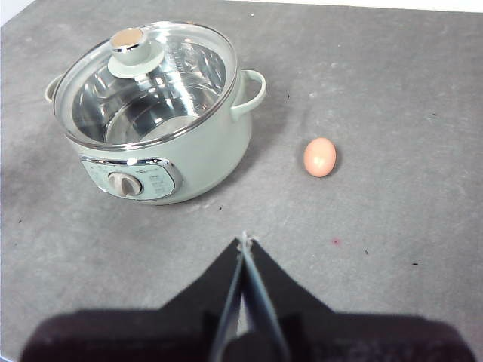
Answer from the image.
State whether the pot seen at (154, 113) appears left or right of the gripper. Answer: left
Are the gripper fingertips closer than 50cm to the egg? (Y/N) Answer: Y
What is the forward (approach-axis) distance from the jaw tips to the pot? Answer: 42.2cm
